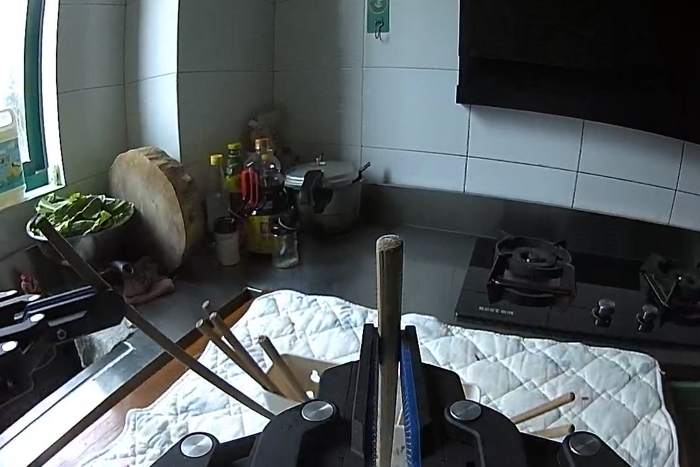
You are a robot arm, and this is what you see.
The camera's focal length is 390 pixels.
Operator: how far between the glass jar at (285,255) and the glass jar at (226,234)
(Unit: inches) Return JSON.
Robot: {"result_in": 6.0}
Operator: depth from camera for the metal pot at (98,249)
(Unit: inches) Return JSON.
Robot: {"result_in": 26.2}
